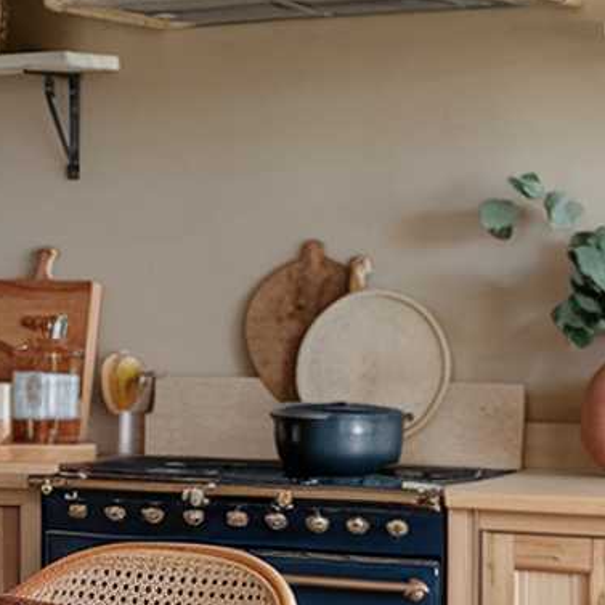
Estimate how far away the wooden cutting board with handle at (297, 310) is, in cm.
525.4
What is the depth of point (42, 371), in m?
5.391
